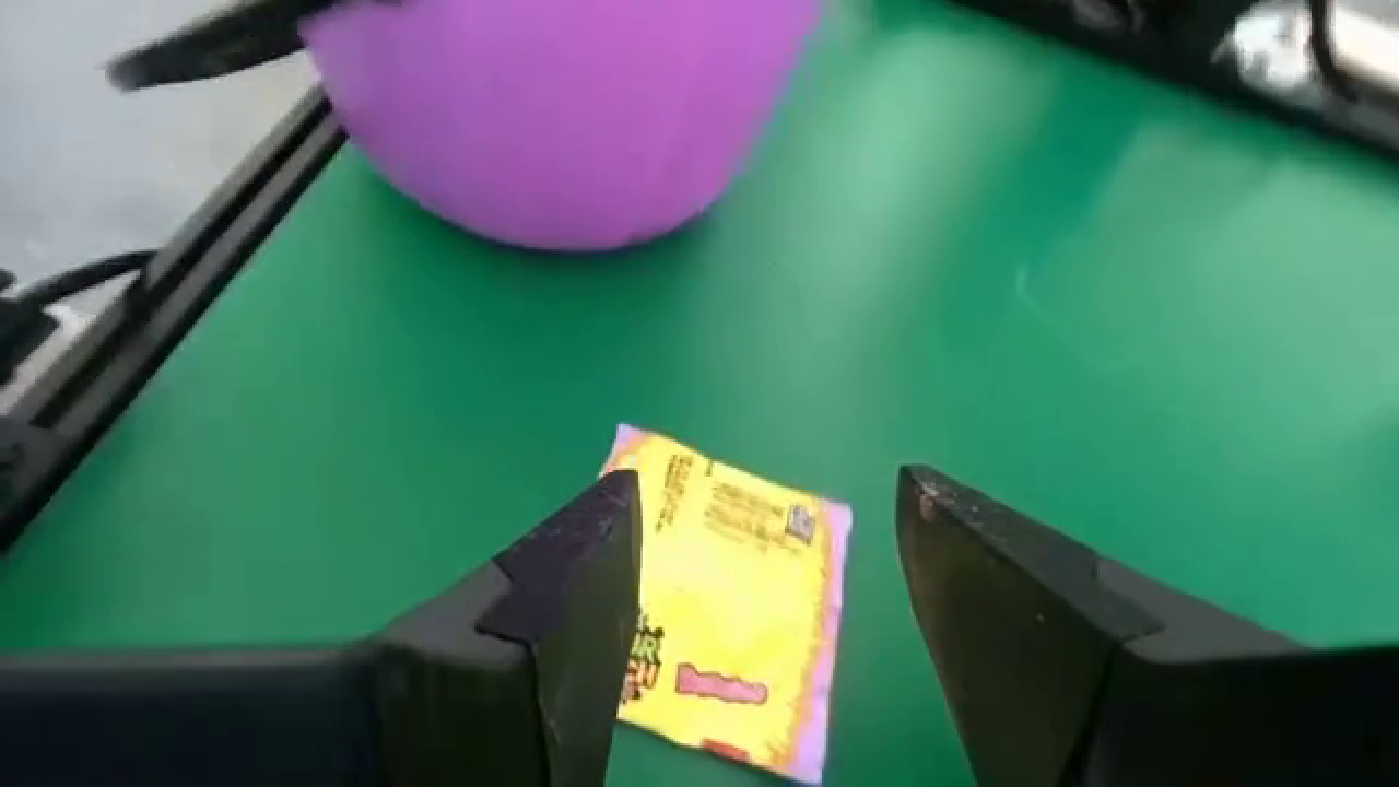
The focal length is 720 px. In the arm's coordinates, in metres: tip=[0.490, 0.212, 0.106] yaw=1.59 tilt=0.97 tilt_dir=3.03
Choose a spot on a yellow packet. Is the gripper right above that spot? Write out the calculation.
Yellow packet: at (726, 591)
Going straight down, the gripper lands at: (669, 660)
Gap right in the image: about 0.015 m
Gap up in the image: about 0.020 m
Image right, in the arm's axes = (cos(yaw), sin(yaw)) = (cos(1.59), sin(1.59)) = (-0.019, 1.000)
Image up, in the arm's axes = (-sin(yaw), cos(yaw)) = (-1.000, -0.019)
Move = gap right * image right + gap up * image up = 0.015 * (-0.019, 1.000) + 0.020 * (-1.000, -0.019) = (-0.020, 0.015) m
Target = tip + move = (0.490, 0.212) + (-0.020, 0.015) = (0.470, 0.227) m
Distance to move = sqrt((-0.020)^2 + 0.015^2) = 0.025 m
Lined up (within 0.02 m)? 0.025 >= 0.02, so no
